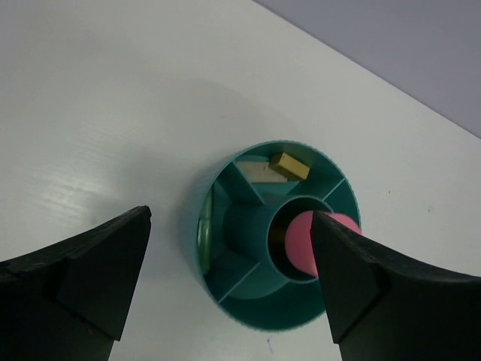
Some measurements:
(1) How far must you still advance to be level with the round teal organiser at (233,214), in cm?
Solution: 6.6cm.
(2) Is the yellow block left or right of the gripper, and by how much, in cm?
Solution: Right 4.5cm.
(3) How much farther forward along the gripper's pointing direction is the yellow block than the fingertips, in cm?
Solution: 10.4cm.
